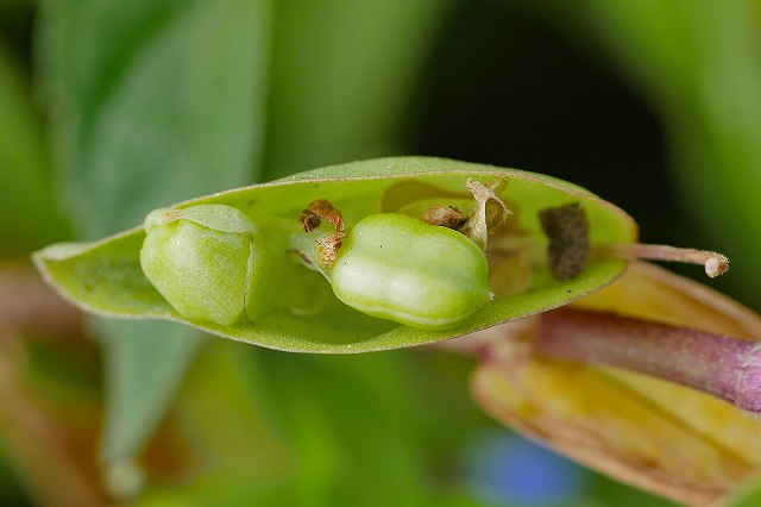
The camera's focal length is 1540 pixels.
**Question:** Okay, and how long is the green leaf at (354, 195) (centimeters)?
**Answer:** It comes to about 2.3 centimeters.

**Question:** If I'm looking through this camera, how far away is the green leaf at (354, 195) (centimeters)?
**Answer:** 6.0 centimeters or so.

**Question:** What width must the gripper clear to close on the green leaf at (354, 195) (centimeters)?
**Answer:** 0.7 centimeters wide.

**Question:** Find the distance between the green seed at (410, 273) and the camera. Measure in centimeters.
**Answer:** It's about 5.5 centimeters away.

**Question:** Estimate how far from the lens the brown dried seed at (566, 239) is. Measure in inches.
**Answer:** Approximately 2.4 inches.

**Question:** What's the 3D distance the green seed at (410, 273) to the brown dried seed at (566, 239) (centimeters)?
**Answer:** Around 1.0 centimeters.

